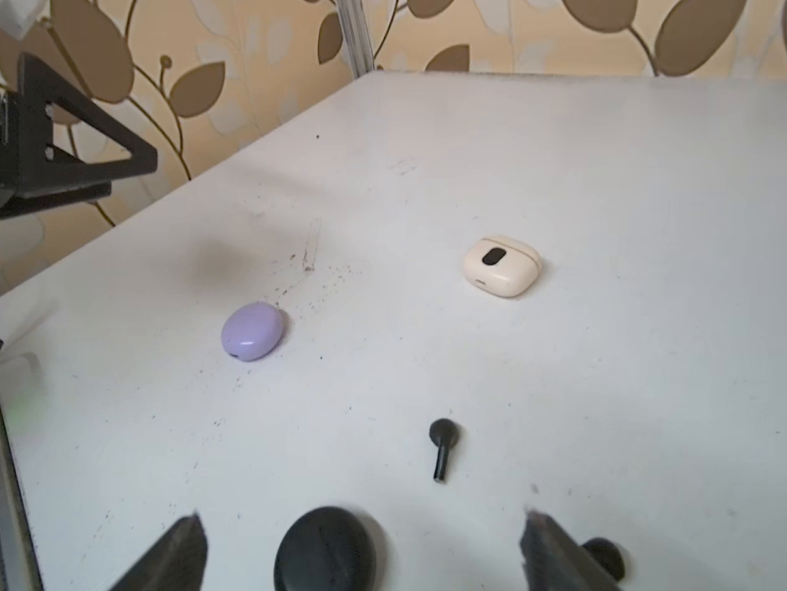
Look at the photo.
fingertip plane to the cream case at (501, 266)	8.5 inches
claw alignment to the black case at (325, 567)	0.6 inches to the left / 4.0 inches down
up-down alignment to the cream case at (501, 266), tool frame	1.1 inches down
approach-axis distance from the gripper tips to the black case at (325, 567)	2.3 inches
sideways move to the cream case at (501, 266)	4.0 inches to the right
